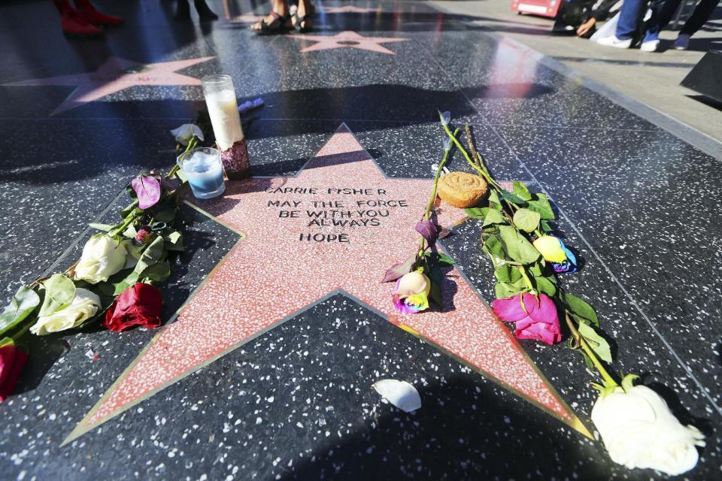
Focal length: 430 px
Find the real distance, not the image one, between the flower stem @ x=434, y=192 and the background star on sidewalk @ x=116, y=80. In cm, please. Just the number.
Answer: 124.0
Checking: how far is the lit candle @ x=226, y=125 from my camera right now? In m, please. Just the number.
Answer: 0.778
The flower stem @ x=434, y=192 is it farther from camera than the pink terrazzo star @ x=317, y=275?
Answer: yes
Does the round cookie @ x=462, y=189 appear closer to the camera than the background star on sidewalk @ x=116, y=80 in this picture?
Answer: yes
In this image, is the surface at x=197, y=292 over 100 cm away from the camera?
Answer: no
